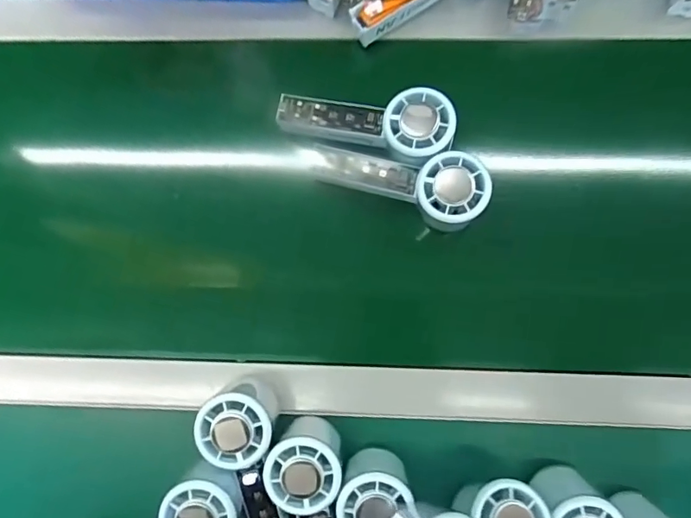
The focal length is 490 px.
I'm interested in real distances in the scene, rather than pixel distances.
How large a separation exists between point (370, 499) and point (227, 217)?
815mm

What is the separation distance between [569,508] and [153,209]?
1.024 m

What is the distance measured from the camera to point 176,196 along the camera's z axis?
1100mm

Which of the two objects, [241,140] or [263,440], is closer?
[263,440]

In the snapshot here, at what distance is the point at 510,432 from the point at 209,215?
0.795 m

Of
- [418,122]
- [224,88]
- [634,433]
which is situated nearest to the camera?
[418,122]

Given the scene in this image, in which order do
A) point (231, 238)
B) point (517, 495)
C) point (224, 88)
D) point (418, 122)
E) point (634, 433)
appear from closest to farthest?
1. point (517, 495)
2. point (418, 122)
3. point (634, 433)
4. point (224, 88)
5. point (231, 238)

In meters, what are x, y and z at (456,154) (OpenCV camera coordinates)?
(0.089, -0.084, 0.392)

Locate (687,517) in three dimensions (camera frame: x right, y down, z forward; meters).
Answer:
(0.292, 0.221, 0.420)

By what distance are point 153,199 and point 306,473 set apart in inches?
35.88

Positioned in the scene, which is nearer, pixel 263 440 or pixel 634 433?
pixel 263 440

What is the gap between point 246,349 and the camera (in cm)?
120.3

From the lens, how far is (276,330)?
45.28 inches

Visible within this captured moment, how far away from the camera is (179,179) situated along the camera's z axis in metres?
1.089

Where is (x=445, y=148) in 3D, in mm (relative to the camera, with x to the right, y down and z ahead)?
(80, -88, 394)

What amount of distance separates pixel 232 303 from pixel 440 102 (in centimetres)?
87.2

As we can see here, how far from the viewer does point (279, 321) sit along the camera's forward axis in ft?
3.746

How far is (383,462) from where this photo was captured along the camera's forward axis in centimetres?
40.7

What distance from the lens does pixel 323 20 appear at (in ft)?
1.526

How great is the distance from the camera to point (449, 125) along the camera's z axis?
0.394 metres

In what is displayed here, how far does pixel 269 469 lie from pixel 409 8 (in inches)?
15.80

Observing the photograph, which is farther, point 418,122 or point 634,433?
point 634,433

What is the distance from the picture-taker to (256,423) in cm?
37.4
